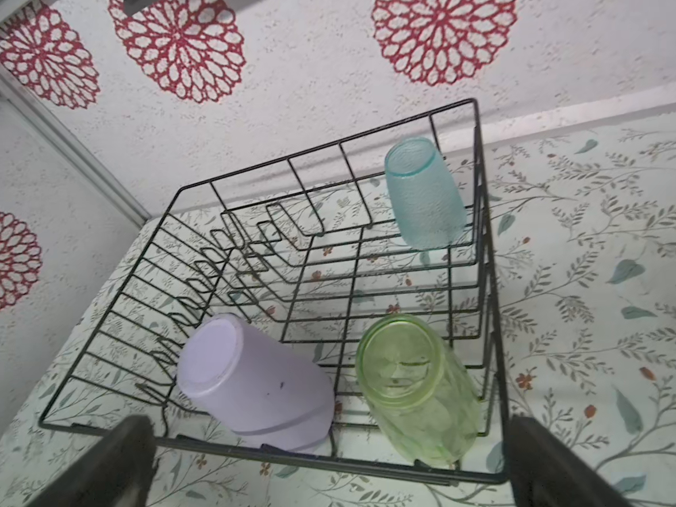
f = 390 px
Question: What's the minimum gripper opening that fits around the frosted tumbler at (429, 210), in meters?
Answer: 0.067 meters.

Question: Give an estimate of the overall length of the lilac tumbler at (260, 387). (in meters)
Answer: 0.144 meters.

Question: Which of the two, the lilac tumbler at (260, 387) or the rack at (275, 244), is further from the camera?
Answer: The rack.

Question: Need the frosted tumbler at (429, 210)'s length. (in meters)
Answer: 0.115 meters.

